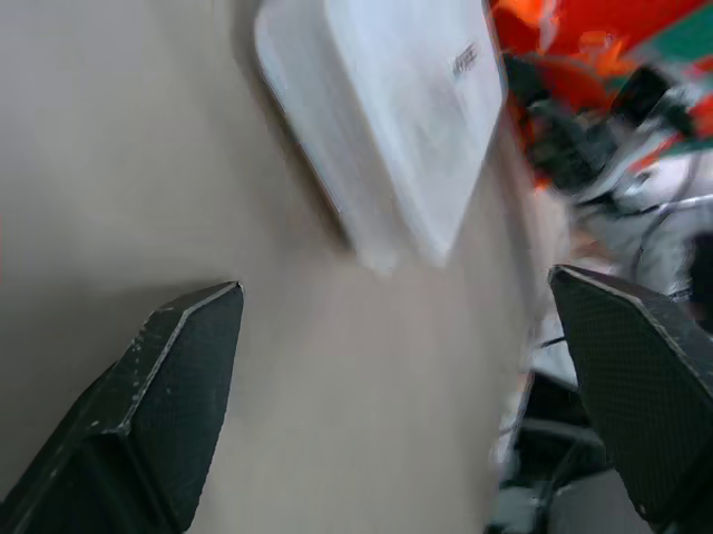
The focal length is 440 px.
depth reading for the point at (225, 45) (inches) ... 4
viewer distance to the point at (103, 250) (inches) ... 3
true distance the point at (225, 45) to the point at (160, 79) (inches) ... 1
